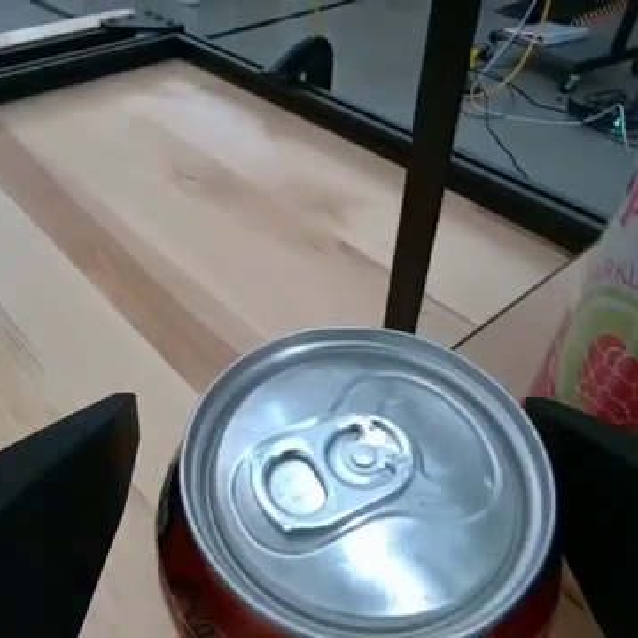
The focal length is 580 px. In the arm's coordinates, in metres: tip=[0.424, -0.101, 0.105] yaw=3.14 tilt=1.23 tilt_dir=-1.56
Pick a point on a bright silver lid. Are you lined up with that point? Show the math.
Bright silver lid: at (364, 479)
Where the gripper would land if it went straight down: (334, 418)
Error right in the picture ≈ 0.002 m
Error up in the picture ≈ -0.022 m
Picture right, in the arm's axes = (cos(yaw), sin(yaw)) = (cos(3.14), sin(3.14)) = (-1.000, 0.002)
Picture up, in the arm's axes = (-sin(yaw), cos(yaw)) = (-0.002, -1.000)
Move = error right * picture right + error up * picture up = 0.002 * (-1.000, 0.002) + (-0.022) * (-0.002, -1.000) = (-0.002, 0.022) m
New position = tip + move = (0.424, -0.101) + (-0.002, 0.022) = (0.422, -0.079) m
Length of the move = sqrt((-0.002)^2 + 0.022^2) = 0.022 m
Lined up (within 0.02 m)? 0.022 >= 0.02, so no
